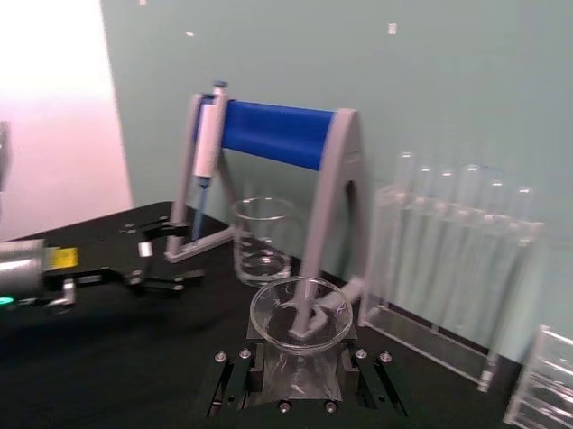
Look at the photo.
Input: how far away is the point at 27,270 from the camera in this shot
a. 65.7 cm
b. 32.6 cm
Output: b. 32.6 cm
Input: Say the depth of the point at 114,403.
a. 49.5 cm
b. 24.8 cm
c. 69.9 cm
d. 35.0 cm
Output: d. 35.0 cm
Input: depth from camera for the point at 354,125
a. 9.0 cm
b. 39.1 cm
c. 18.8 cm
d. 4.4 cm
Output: b. 39.1 cm
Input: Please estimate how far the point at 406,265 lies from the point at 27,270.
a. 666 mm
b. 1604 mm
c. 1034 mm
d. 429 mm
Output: d. 429 mm
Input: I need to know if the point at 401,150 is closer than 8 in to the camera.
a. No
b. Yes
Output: a. No
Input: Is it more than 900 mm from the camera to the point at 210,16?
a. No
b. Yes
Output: a. No
